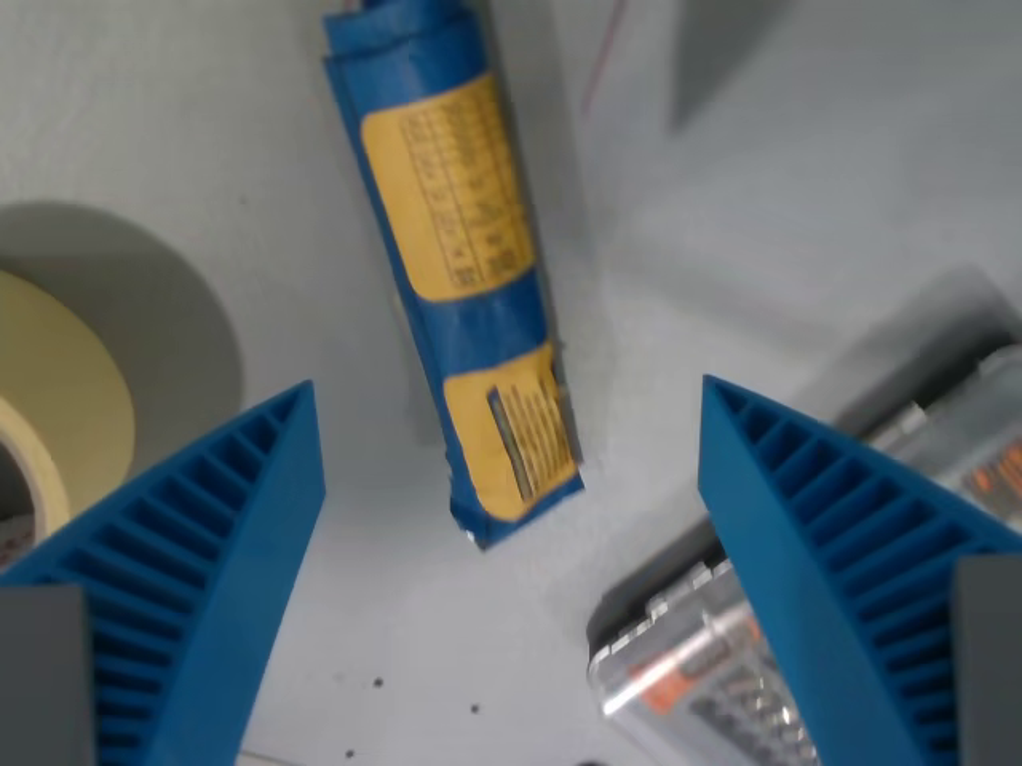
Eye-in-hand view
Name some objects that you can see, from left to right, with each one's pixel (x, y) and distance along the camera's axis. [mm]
masking tape roll: [67, 422]; 257 mm
blue battery pack: [415, 91]; 225 mm
clear plastic case: [697, 680]; 319 mm

